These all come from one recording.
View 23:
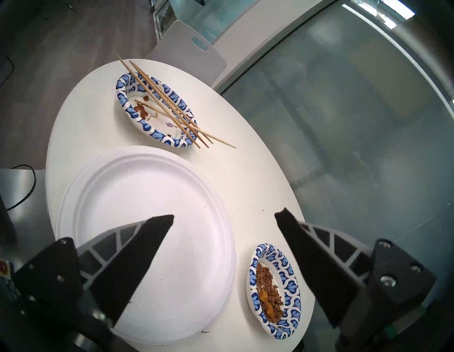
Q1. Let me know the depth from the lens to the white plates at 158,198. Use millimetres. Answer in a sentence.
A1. From the viewpoint of this photo, the white plates at 158,198 are 252 mm away.

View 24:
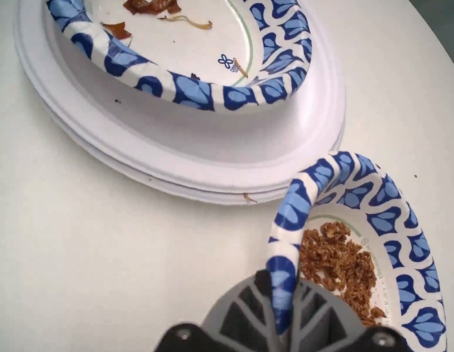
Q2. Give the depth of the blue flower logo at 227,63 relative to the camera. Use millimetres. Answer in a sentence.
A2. The distance between the camera and the blue flower logo at 227,63 comes out to 220 mm.

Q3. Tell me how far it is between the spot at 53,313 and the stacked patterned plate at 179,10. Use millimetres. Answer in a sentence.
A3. A string stretched from the spot at 53,313 to the stacked patterned plate at 179,10 would measure 212 mm.

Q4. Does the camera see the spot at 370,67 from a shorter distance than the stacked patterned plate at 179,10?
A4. No.

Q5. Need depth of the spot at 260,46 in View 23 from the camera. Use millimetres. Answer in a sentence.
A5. The spot at 260,46 in View 23 appears at a camera distance of 1108 mm.

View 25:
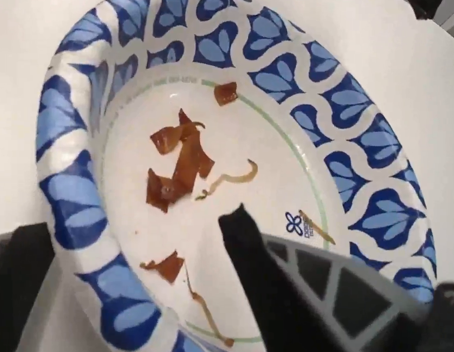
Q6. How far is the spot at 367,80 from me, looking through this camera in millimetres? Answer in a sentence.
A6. The spot at 367,80 sits 314 mm from the camera.

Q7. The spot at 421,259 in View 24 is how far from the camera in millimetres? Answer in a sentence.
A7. The spot at 421,259 in View 24 has a depth from the camera of 190 mm.

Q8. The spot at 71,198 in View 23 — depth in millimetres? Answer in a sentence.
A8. Seen from the camera, the spot at 71,198 in View 23 lies at a depth of 155 mm.

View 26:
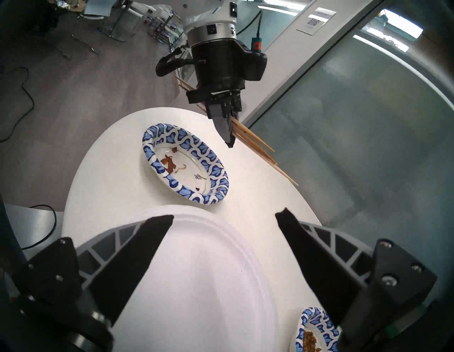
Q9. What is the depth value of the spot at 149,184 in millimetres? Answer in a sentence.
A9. The picture puts the spot at 149,184 at a depth of 268 mm.

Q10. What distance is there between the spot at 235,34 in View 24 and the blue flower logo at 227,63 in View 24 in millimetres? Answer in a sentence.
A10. In the real scene, the spot at 235,34 in View 24 and the blue flower logo at 227,63 in View 24 are separated by 33 mm, point to point.

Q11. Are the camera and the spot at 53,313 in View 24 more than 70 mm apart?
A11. Yes.

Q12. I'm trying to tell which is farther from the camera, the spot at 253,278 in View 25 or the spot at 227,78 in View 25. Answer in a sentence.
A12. Of the spot at 253,278 in View 25 and the spot at 227,78 in View 25, the one sitting further away is the spot at 227,78 in View 25.

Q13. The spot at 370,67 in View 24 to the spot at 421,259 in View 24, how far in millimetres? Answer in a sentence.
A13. The actual distance between the spot at 370,67 in View 24 and the spot at 421,259 in View 24 is close to 269 mm.

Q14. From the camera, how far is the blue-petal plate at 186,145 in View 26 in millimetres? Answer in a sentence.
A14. From the lens, the blue-petal plate at 186,145 in View 26 is about 379 mm away.

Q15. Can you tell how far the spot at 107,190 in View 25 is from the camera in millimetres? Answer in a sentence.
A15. Along the camera's viewing axis, the spot at 107,190 in View 25 is 154 mm out.

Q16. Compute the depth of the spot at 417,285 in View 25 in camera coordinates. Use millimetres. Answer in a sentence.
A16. Looking through the camera, the spot at 417,285 in View 25 is about 173 mm away.

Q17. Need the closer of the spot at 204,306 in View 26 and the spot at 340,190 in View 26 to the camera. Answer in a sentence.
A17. Comparing how far the spot at 204,306 in View 26 and the spot at 340,190 in View 26 are from the camera, the nearer is the spot at 204,306 in View 26.

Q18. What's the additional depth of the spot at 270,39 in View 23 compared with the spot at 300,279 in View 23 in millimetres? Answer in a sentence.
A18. The front-to-back separation from the spot at 300,279 in View 23 back to the spot at 270,39 in View 23 is 595 mm.

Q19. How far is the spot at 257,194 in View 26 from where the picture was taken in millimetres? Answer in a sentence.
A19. The depth of the spot at 257,194 in View 26 is 510 mm.

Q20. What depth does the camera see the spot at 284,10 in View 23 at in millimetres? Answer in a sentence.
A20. Looking through the camera, the spot at 284,10 in View 23 is about 1018 mm away.

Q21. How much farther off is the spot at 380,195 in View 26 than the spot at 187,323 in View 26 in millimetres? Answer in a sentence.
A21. Relative to the camera, the spot at 380,195 in View 26 is deeper than the spot at 187,323 in View 26 by 516 mm.

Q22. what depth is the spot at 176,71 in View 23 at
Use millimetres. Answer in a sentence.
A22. The depth of the spot at 176,71 in View 23 is 561 mm.

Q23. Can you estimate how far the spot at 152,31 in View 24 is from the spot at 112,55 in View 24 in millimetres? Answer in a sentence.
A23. distance from the spot at 112,55 in View 24 to the spot at 152,31 in View 24 is roughly 82 mm

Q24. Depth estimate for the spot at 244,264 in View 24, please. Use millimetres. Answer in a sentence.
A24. The distance from the camera to the spot at 244,264 in View 24 is 183 mm.

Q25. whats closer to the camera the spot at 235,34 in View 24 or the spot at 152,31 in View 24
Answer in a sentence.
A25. Of the spot at 235,34 in View 24 and the spot at 152,31 in View 24, the shallower in depth is the spot at 152,31 in View 24.

